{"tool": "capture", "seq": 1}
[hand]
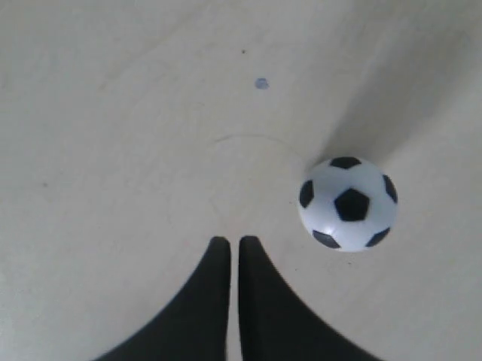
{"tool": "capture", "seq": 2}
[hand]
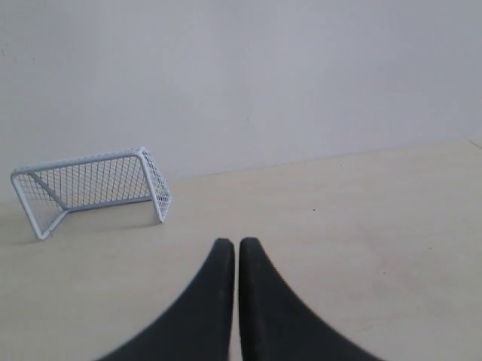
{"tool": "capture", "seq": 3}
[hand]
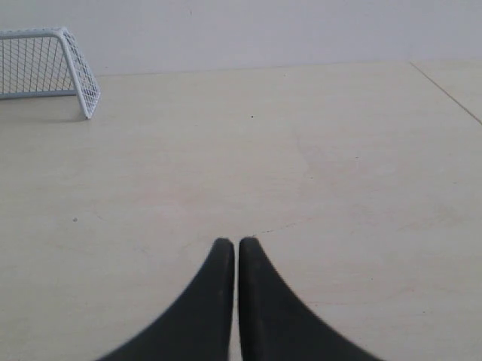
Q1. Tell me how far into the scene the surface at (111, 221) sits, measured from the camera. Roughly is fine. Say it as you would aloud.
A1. fifteen inches

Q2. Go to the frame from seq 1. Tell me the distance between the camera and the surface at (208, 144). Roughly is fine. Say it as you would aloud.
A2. five inches

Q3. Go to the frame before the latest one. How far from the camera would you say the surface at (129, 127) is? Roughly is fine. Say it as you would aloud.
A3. twenty-seven inches

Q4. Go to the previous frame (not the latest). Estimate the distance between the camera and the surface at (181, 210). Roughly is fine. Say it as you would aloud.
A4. twenty-four inches

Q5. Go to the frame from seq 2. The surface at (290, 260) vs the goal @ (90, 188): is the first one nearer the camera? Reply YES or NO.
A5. YES

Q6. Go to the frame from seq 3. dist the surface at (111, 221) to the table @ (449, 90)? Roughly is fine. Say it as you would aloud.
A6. twenty-one inches

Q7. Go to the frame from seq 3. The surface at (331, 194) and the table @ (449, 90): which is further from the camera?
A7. the table @ (449, 90)

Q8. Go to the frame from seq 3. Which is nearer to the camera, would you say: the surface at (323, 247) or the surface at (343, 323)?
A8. the surface at (343, 323)

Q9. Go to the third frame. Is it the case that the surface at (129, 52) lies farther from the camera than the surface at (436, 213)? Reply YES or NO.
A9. YES

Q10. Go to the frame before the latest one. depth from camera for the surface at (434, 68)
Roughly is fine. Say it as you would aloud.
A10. twenty-four inches

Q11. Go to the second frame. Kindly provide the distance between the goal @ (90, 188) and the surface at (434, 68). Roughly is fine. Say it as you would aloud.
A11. twenty-five inches

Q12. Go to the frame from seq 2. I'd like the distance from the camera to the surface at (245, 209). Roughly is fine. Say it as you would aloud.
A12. twenty-three inches

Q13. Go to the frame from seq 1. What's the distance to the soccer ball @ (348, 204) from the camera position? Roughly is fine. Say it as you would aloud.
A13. five inches

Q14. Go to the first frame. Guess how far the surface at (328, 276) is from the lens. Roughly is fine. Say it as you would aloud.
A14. seven inches

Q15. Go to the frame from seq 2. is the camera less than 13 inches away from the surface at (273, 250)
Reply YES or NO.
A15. NO

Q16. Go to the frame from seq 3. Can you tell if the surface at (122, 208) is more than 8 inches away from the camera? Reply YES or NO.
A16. YES

